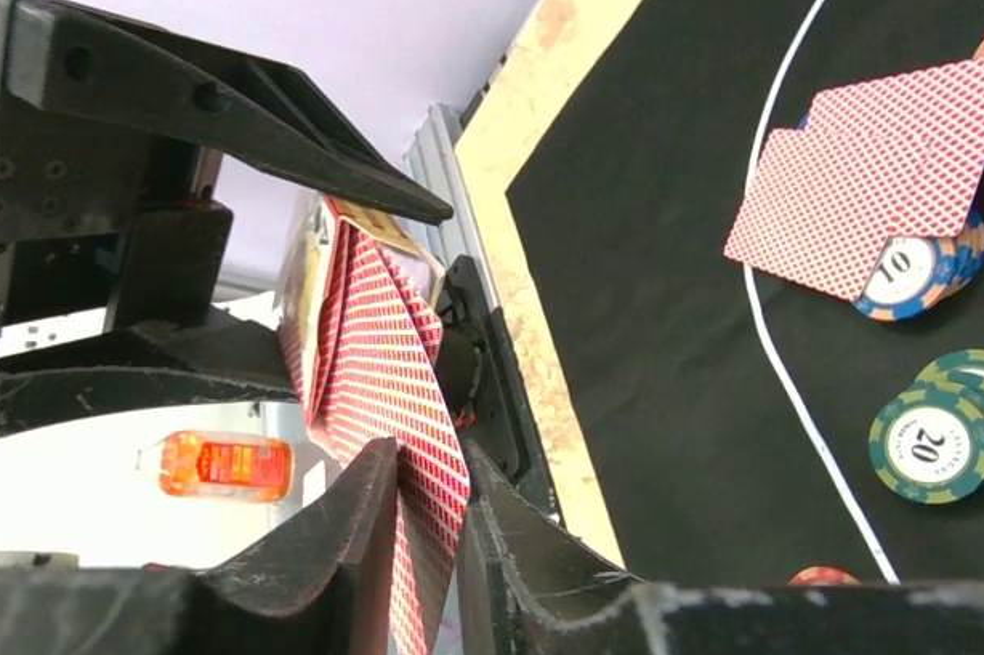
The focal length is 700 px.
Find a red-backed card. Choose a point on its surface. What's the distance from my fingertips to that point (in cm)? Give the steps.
Where the fingertips would meet: at (417, 487), depth ≈ 14.8 cm
Red-backed card: at (816, 221), depth ≈ 29.5 cm
Ahead = object depth - fingertip depth = 29.5 - 14.8 = 14.7 cm
Right of the fingertips ≈ 16.9 cm
Down from the fingertips ≈ -8.7 cm
Total distance = sqrt(ahead^2 + right^2 + down^2) = sqrt(14.7^2 + 16.9^2 + (-8.7)^2) = 24.0 cm
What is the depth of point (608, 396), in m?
0.41
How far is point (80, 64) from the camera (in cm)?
16.1
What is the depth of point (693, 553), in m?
0.34
